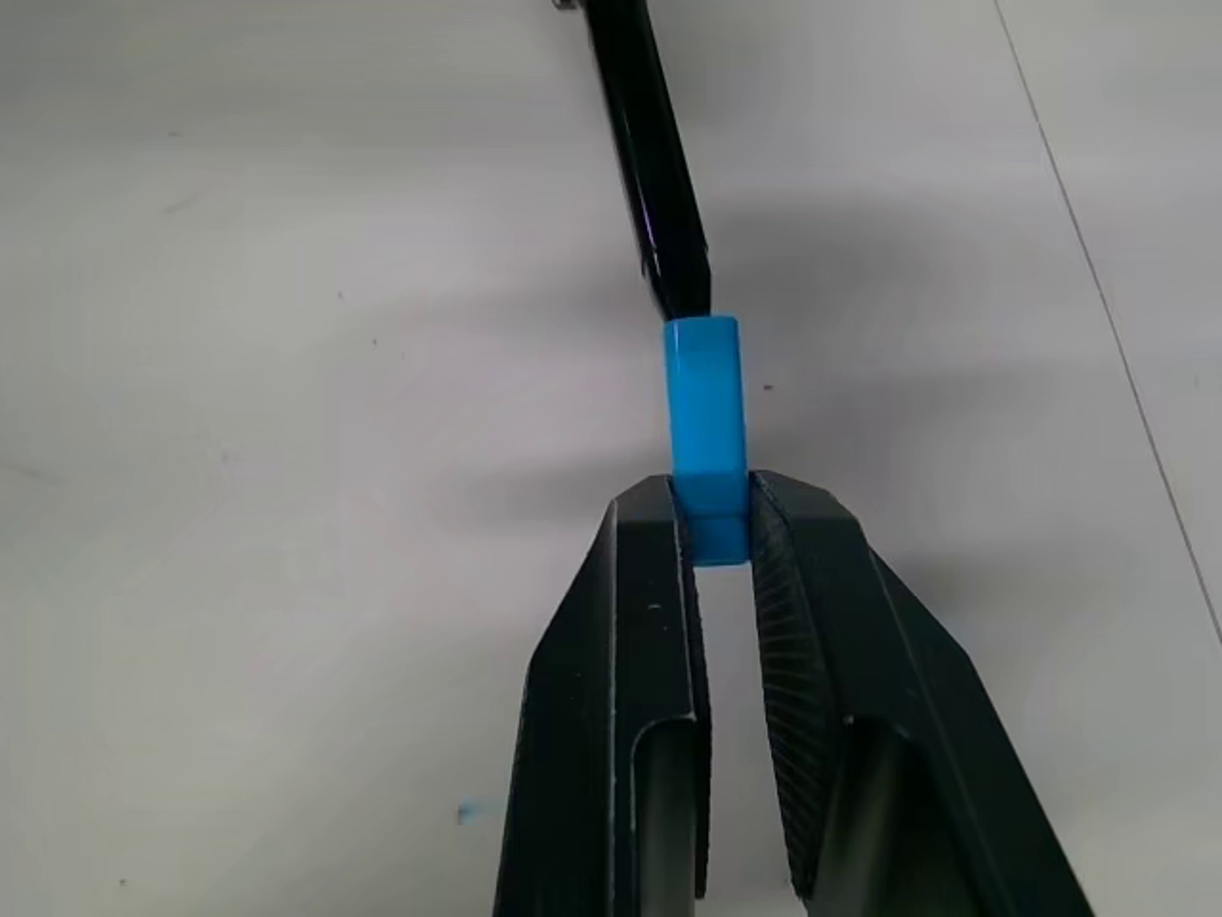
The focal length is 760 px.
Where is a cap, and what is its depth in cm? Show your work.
Location: (703, 417)
Edge pixels: (699, 318), (716, 564)
Span in the image = √((716 - 699)² + (564 - 318)²) = 247 px
Actual span ≈ 3.3 cm
Distance = focal length × actual span / span in the image = 760 × 3.3 / 247 = 10.2 cm
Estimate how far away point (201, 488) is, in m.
0.163
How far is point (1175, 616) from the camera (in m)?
0.201
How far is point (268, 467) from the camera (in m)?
0.167
